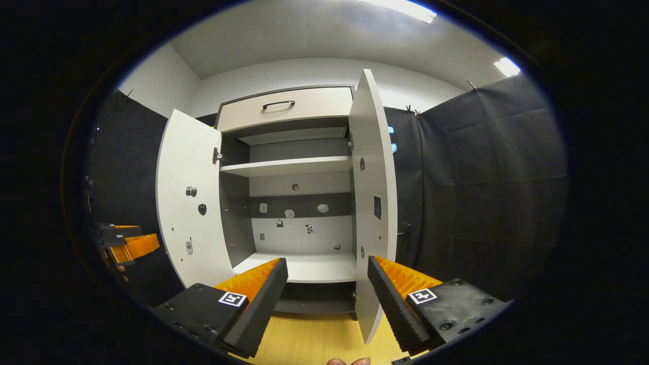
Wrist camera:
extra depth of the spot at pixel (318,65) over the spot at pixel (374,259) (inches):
41.9
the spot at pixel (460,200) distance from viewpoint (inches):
27.6
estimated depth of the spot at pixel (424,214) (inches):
37.4
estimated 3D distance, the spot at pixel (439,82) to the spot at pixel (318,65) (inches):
64.3
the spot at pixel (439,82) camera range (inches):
52.5
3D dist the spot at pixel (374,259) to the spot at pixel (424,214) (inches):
40.9
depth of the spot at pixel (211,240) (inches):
15.9
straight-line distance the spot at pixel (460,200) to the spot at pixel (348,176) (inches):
27.0
